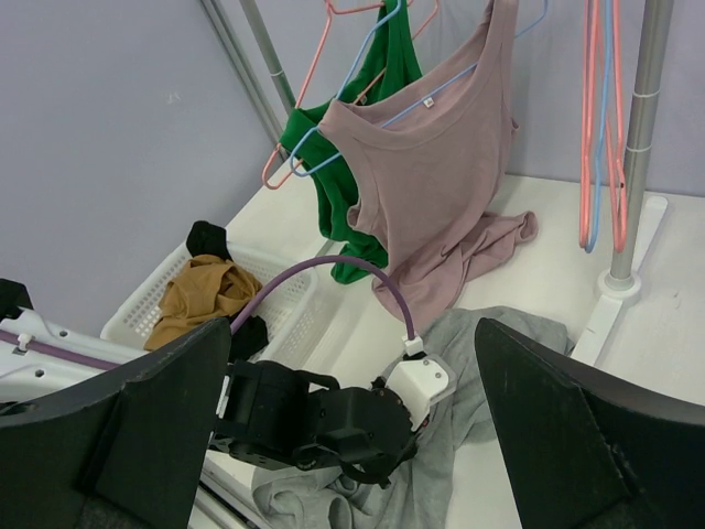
depth at the spot at pixel (101, 126)	31 inches.
the spot at pixel (520, 282) camera range	27 inches.
farther from viewpoint the spot at pixel (106, 365) vs the spot at pixel (190, 302)	The spot at pixel (190, 302).
the spot at pixel (629, 254) observed depth	22 inches.
3D dist the spot at pixel (188, 197) to the spot at pixel (190, 302)	15 inches.
